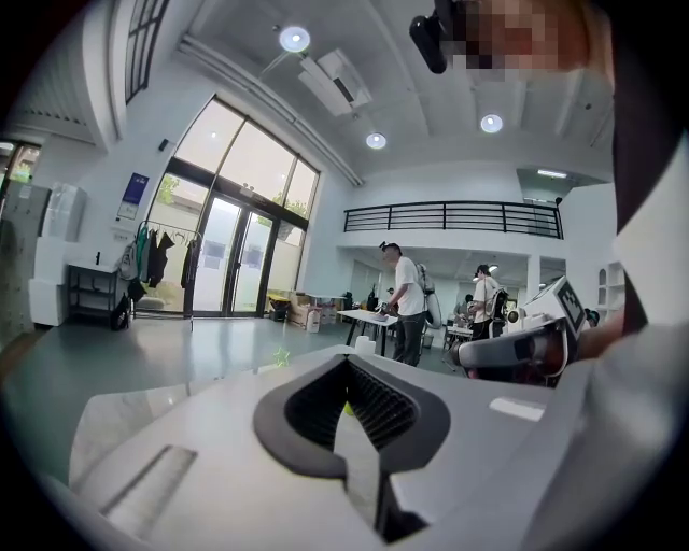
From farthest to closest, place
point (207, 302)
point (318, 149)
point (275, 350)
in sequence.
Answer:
point (318, 149) > point (207, 302) > point (275, 350)

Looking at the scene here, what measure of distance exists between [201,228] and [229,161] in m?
1.479

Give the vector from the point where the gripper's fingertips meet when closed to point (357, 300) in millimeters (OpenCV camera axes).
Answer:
(560, 1019, 6485)

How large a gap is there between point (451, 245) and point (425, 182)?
2.072 metres

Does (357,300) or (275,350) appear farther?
(357,300)

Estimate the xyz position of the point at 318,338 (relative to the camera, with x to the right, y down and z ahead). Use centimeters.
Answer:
(-50.6, 124.3, 301.8)

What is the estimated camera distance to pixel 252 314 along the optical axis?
3346 millimetres

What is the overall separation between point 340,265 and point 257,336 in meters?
3.509

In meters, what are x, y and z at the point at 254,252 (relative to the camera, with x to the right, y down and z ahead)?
(-1.965, -0.494, 3.289)

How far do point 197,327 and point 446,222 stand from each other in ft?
18.371

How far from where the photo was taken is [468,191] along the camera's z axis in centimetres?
333.9

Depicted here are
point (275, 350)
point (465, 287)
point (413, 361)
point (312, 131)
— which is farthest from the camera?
point (465, 287)

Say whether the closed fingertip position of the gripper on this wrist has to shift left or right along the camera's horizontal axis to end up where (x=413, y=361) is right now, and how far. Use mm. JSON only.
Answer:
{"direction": "right", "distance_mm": 824}

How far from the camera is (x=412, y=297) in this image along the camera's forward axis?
1.818 metres

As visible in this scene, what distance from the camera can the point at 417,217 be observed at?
4.005 metres

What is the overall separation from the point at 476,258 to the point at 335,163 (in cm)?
483.5

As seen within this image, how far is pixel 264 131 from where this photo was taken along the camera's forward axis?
2883 mm

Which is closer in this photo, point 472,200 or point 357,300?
point 472,200

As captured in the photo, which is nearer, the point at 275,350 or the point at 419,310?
the point at 419,310

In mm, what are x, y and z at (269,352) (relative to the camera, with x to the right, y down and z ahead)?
(-1038, 1087, 2026)

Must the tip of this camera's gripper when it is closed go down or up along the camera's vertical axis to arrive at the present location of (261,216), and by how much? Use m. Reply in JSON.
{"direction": "up", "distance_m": 1.360}

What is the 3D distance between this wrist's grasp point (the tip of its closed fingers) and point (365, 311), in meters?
2.374

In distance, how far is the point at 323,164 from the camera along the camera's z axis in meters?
4.188

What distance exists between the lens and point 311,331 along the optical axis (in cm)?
333.5

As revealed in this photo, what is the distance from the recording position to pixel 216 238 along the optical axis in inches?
102.21

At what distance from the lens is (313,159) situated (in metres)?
3.995

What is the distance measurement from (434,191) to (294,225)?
3.910 m
